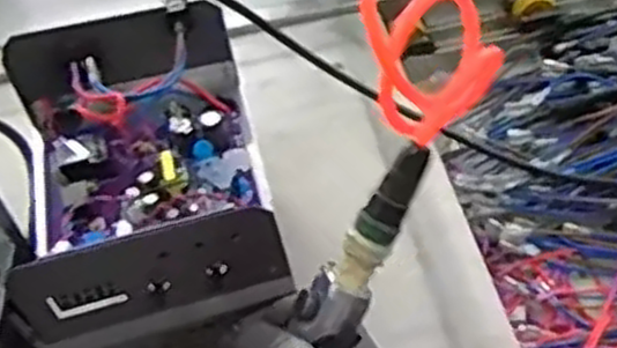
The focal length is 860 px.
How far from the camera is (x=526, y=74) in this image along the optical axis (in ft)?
2.935

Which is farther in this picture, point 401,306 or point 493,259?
point 493,259

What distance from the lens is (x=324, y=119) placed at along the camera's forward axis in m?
0.829

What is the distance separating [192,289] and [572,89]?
472mm

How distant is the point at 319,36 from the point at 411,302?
0.345 m

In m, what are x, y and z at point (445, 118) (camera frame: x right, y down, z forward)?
(0.080, -0.033, 0.501)

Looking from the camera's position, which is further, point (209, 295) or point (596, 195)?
point (596, 195)

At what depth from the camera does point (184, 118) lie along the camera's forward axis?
2.020 feet

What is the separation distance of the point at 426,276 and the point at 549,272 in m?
0.136

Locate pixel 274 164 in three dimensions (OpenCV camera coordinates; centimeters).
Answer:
(-3.0, -0.8, 82.9)

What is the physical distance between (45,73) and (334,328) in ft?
0.980

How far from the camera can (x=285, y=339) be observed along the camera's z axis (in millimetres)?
495

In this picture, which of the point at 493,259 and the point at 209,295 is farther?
the point at 493,259

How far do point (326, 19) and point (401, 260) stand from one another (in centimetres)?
31.7

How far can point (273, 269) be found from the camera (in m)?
0.545

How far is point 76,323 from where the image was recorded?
0.540 metres

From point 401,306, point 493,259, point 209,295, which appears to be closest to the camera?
point 209,295

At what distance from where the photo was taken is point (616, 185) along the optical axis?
783 millimetres

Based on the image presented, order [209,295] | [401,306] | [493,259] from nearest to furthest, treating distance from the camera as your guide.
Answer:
[209,295] → [401,306] → [493,259]

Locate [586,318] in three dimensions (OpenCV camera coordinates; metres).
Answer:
(0.239, 0.125, 0.718)

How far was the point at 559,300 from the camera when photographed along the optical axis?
0.729 m

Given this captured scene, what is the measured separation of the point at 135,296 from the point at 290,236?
308 millimetres

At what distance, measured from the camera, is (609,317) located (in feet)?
2.327
